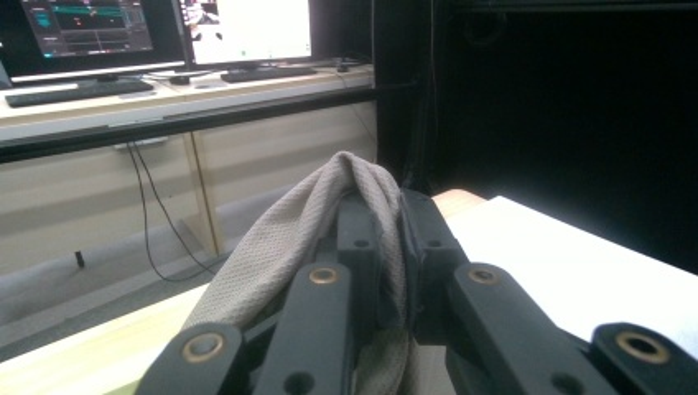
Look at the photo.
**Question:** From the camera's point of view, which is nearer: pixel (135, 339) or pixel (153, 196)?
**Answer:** pixel (135, 339)

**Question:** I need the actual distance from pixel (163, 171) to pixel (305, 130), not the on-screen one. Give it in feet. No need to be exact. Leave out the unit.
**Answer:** 2

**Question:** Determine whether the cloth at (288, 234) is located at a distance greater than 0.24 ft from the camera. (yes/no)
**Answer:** yes

